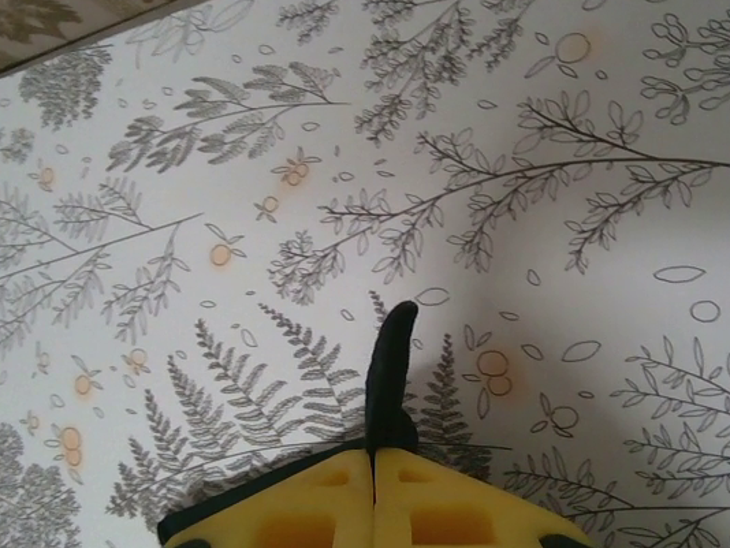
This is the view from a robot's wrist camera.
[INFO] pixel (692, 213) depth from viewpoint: 14 cm
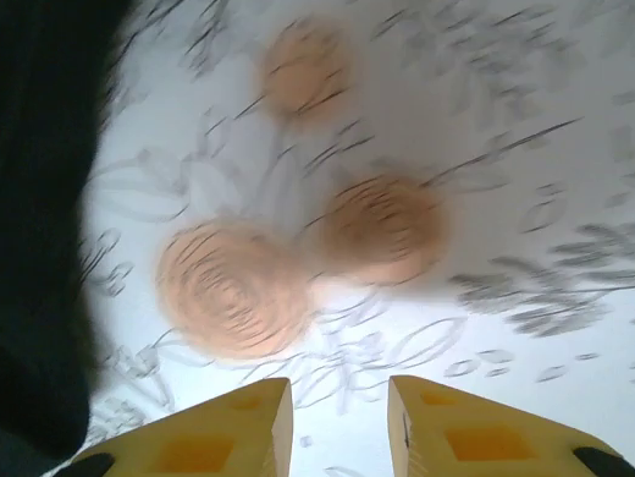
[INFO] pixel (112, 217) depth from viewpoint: 12 cm
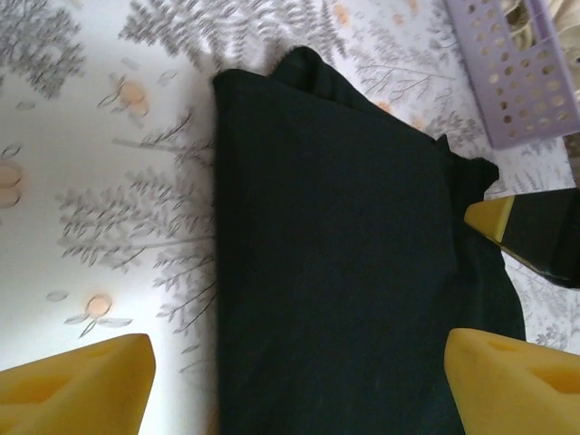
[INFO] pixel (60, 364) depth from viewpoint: 7 cm
